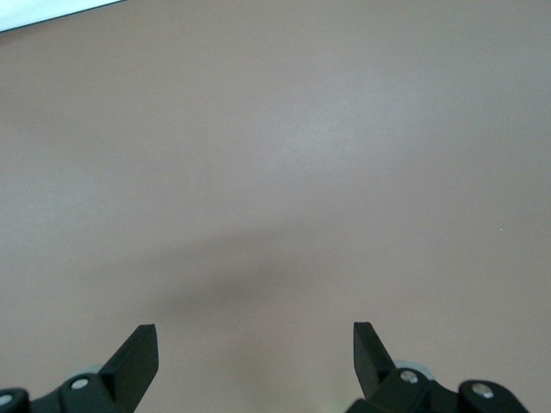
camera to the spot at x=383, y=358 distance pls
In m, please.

About 0.118m.

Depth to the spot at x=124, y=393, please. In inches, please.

About 4.6in.

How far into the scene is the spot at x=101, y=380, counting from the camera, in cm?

About 10.7cm.

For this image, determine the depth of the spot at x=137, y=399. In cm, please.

About 13.0cm.

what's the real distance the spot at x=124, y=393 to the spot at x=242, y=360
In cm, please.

About 15.7cm.

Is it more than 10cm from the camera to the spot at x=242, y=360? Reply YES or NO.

YES.

